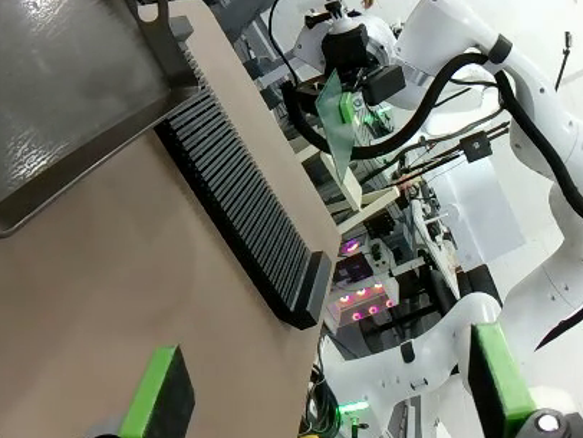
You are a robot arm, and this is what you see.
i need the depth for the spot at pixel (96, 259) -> around 18.6 in
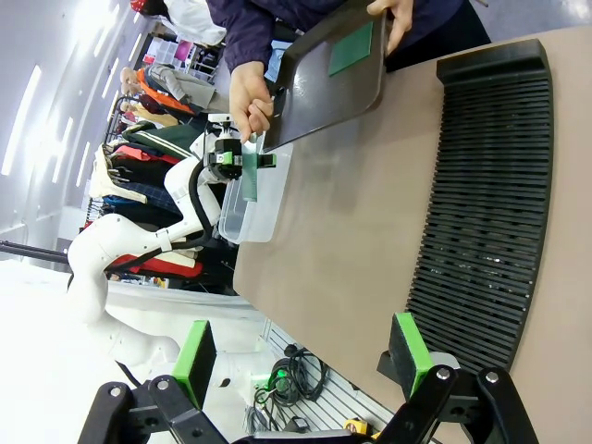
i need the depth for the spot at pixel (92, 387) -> around 60.5 in
